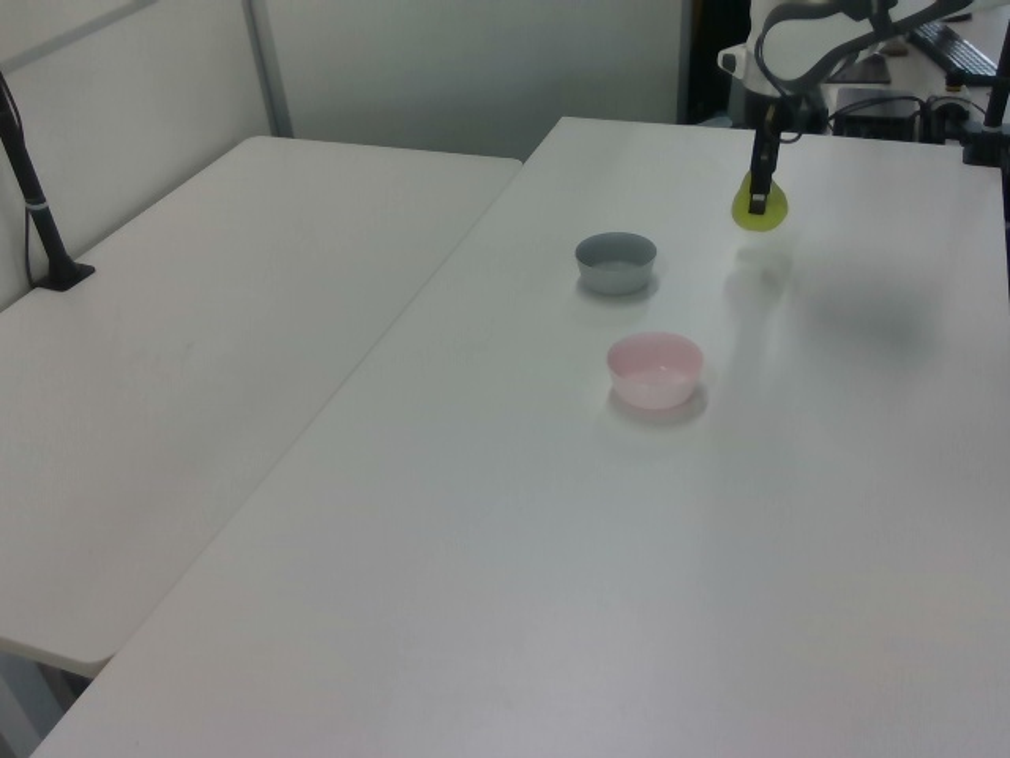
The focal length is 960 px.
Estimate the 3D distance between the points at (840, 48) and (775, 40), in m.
0.075
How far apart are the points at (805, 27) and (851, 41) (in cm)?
5.4
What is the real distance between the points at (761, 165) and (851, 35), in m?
0.258
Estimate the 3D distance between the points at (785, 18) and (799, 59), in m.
0.049
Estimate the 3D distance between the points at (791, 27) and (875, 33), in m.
0.095
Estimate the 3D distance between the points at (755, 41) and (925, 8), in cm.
27.0
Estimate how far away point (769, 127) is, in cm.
128.0
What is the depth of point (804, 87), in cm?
111.7
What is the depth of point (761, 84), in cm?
124.3
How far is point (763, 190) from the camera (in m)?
1.316
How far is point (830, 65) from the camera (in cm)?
107.9
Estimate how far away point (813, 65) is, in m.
1.086
